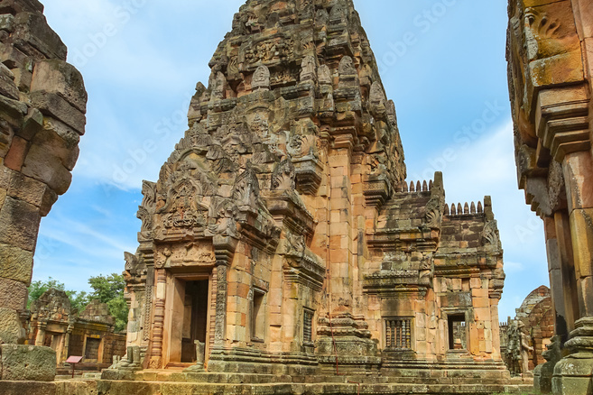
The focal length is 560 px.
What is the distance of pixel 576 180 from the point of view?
5.50 m

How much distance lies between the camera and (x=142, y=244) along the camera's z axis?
13564mm

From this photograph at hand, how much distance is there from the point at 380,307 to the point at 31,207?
14119 millimetres

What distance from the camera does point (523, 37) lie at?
6.10m

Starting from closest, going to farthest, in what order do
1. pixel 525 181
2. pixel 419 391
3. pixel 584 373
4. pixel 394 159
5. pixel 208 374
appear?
pixel 584 373 → pixel 525 181 → pixel 208 374 → pixel 419 391 → pixel 394 159

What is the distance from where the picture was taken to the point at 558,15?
5786 mm

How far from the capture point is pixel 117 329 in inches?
1668

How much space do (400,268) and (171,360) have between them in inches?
335

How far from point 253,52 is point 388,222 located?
8.39m

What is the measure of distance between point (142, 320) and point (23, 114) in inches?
335

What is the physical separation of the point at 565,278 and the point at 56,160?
6230 millimetres

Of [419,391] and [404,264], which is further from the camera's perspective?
[404,264]

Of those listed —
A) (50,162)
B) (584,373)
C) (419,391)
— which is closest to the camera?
(584,373)

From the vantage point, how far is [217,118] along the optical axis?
66.7 ft

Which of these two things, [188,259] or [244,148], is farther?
[244,148]

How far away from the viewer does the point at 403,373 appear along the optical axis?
1709cm

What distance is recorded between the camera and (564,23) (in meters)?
5.72

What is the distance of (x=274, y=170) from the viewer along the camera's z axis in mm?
16007

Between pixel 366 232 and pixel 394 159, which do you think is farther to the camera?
pixel 394 159

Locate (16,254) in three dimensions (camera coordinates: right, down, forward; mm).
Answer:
(-2711, 553, 5781)

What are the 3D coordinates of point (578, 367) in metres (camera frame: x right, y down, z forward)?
(2.54, 1.54, 4.89)

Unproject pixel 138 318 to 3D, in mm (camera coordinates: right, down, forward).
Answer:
(-4179, 3235, 15580)

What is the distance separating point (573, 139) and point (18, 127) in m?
5.55
